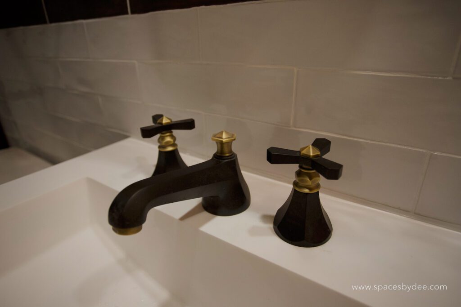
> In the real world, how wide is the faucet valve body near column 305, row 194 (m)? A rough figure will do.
0.04 m
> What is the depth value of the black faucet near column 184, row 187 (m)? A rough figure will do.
0.27 m
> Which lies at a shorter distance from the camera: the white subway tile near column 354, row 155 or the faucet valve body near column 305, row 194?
the faucet valve body
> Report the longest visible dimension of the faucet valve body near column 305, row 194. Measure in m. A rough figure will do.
0.09 m
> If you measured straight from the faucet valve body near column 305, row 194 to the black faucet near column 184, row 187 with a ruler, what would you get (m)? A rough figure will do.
0.10 m
